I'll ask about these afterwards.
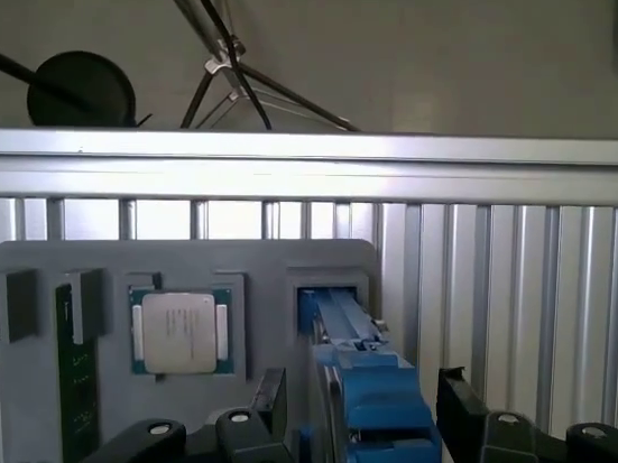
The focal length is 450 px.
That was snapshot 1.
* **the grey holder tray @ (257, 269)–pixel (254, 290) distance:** 0.012 m
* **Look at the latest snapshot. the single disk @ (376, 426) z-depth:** 0.109 m
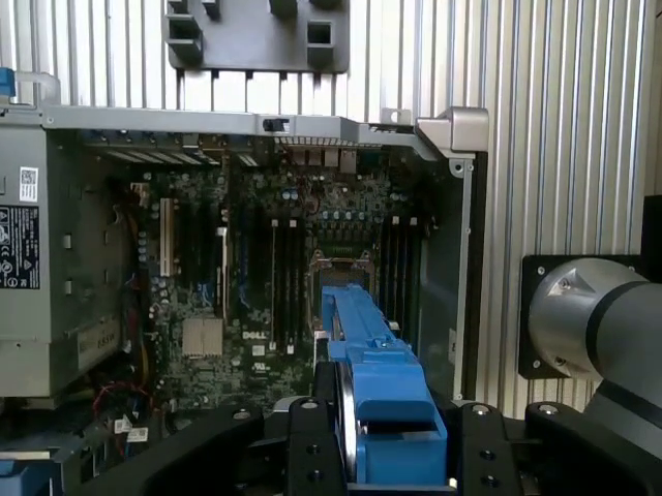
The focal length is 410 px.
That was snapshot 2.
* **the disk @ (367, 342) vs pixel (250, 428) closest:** pixel (250, 428)
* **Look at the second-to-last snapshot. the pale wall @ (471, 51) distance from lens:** 1.062 m
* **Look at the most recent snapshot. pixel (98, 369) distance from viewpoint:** 0.426 m
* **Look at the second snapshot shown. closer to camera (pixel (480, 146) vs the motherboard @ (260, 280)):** pixel (480, 146)
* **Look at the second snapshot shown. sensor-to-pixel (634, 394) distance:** 0.406 m
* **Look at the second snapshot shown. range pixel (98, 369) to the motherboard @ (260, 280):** 0.192 m
